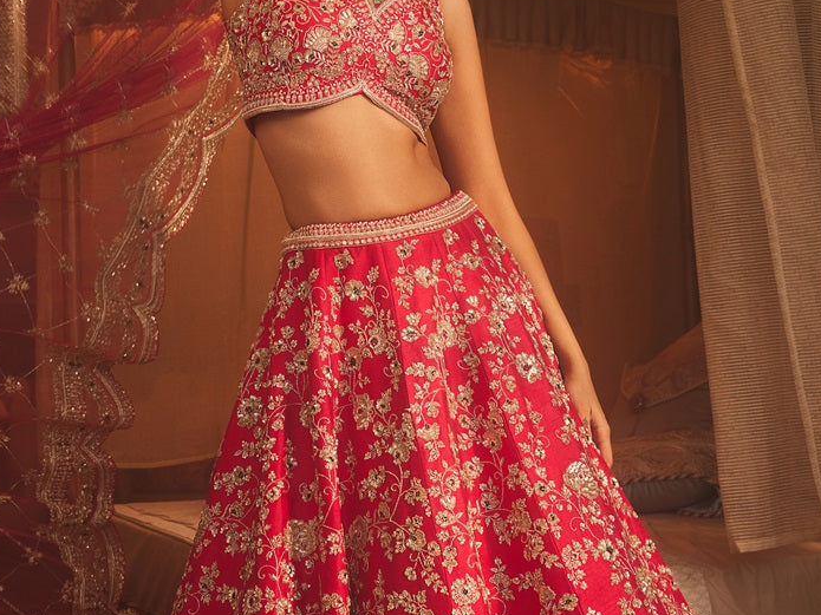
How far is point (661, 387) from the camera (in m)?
4.035
